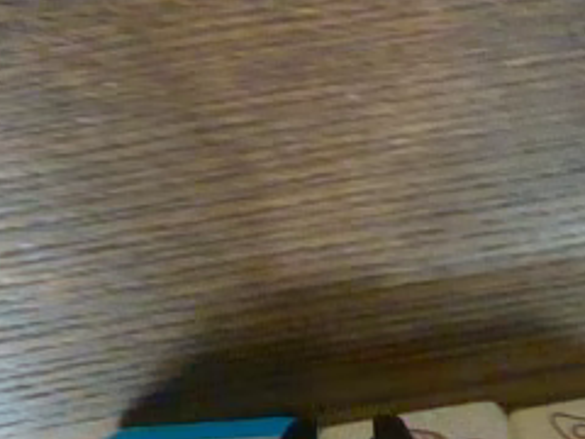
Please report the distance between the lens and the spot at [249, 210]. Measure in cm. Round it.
11 cm from the camera.
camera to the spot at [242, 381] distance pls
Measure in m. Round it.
0.12 m or so.
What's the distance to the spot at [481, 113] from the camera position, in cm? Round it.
Roughly 10 cm from the viewpoint.
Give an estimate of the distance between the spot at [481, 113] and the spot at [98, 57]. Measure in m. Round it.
They're about 0.05 m apart.
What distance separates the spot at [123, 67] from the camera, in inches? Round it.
4 in or so.
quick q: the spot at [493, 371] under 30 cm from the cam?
yes
